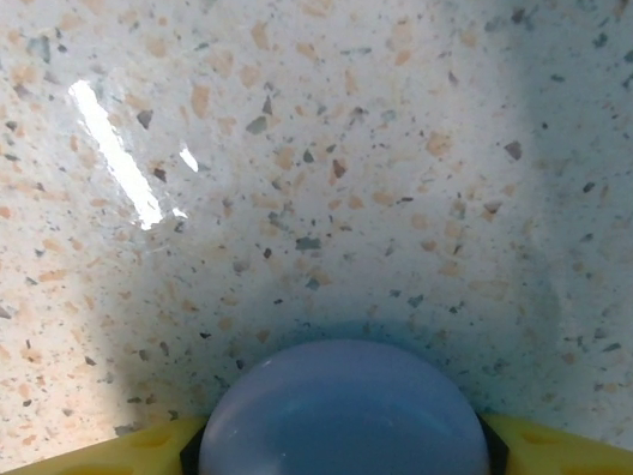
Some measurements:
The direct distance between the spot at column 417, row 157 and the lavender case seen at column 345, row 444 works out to 4 cm.
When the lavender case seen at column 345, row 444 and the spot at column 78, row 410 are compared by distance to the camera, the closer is the lavender case seen at column 345, row 444.
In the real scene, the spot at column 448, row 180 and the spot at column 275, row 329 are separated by 4 cm, point to point.
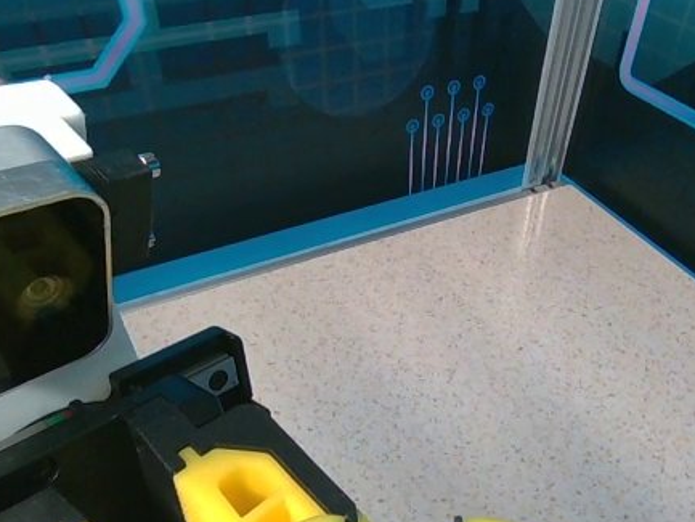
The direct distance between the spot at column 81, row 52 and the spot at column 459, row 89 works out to 42 cm.
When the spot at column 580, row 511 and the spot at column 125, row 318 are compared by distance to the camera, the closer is the spot at column 580, row 511.
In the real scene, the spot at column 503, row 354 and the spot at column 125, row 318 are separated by 38 cm, point to point.
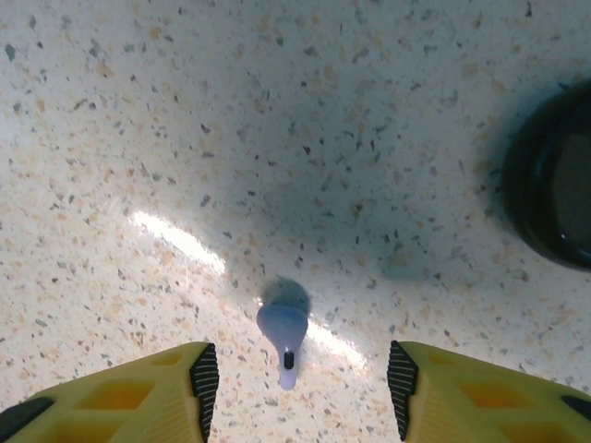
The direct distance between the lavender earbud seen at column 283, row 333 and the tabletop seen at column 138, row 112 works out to 8 cm.
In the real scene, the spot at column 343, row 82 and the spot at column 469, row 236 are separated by 6 cm, point to point.
